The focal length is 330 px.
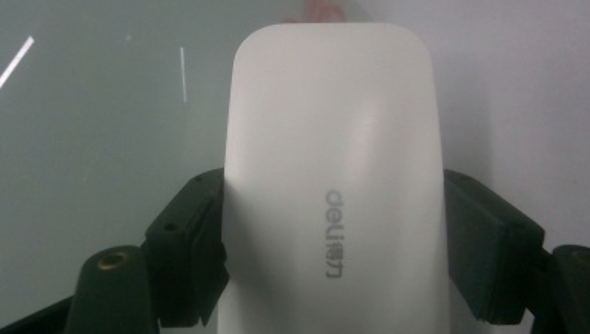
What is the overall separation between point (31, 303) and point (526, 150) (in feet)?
0.993

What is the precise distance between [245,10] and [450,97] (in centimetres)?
20.6

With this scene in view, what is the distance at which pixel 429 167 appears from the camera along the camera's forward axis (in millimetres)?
83

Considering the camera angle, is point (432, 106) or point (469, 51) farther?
point (469, 51)

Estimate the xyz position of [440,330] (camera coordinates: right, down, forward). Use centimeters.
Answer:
(3.4, 3.8, 7.7)

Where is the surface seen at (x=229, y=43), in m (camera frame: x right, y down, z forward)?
(-0.054, -0.102, 0.277)

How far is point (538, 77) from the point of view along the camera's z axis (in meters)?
0.150

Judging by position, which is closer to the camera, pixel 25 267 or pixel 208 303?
pixel 208 303

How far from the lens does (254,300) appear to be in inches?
3.11

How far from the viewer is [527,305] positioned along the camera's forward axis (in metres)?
0.062

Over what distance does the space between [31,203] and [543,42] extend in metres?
0.364

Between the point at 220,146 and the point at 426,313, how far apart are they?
17.1cm

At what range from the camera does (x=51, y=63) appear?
30.9 centimetres

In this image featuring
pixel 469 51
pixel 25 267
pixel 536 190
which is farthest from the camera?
pixel 25 267

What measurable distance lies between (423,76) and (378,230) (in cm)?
4.4

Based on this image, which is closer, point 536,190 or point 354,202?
point 354,202

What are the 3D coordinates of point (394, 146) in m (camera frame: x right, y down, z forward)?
(0.025, -0.005, 0.084)

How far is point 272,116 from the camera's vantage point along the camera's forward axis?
8.8 centimetres

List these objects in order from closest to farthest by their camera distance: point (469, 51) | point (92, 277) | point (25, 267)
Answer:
point (92, 277) < point (469, 51) < point (25, 267)

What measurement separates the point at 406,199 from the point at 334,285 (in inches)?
1.05

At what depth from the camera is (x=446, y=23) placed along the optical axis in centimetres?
18.8

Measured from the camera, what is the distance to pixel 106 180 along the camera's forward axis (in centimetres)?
25.4

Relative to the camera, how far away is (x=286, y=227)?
0.261 ft
